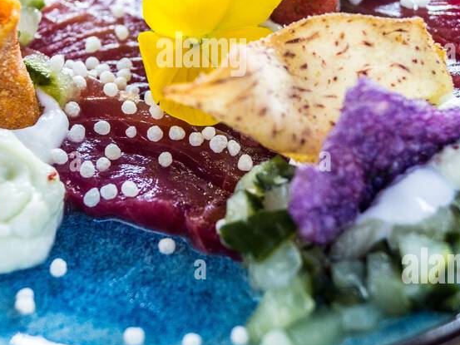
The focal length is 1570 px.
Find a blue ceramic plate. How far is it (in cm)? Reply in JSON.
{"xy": [126, 257], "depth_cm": 36.8}
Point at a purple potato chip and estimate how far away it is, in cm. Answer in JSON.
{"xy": [370, 155], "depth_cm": 34.7}
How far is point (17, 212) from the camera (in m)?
0.360
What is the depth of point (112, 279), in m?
0.362
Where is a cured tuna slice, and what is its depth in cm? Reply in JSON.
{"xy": [126, 115], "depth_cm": 39.7}
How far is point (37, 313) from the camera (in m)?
0.350
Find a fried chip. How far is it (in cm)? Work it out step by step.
Location: (315, 78)
Endpoints: (165, 97), (440, 47)
Size in the image = sqrt((440 - 165)^2 + (97 - 47)^2) = 280 px
Actual size: about 6.6 cm
Distance = focal length * actual size / size in the image = 1570 * 6.6 / 280 = 37.0 cm
